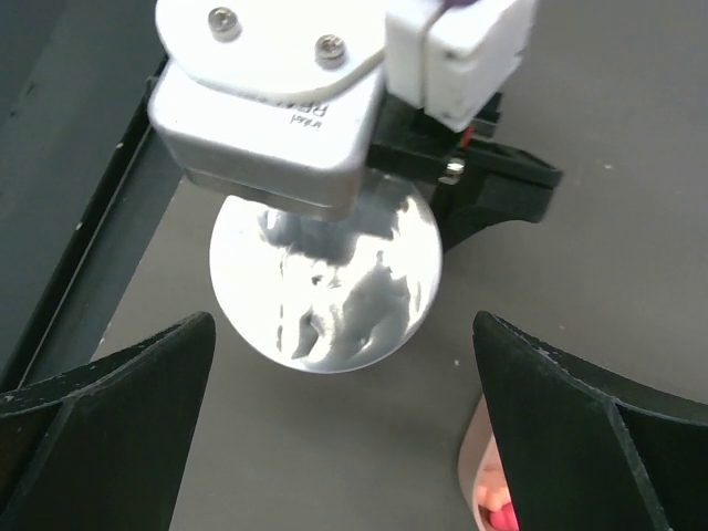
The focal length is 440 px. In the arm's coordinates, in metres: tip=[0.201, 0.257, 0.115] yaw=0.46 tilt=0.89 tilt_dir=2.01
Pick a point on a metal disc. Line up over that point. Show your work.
Metal disc: at (325, 298)
Where the gripper would land: (342, 325)
Error right in the picture ≈ -0.006 m
Error up in the picture ≈ 0.010 m
Picture right, in the arm's axes = (cos(yaw), sin(yaw)) = (cos(0.46), sin(0.46)) = (0.896, 0.444)
Picture up, in the arm's axes = (-sin(yaw), cos(yaw)) = (-0.444, 0.896)
Move = error right * picture right + error up * picture up = -0.006 * (0.896, 0.444) + 0.010 * (-0.444, 0.896) = (-0.010, 0.006) m
New position = tip + move = (0.201, 0.257) + (-0.010, 0.006) = (0.191, 0.263) m
Distance to move = sqrt((-0.010)^2 + 0.006^2) = 0.012 m
Lined up to begin with (within 0.02 m)? 0.012 < 0.02, so yes
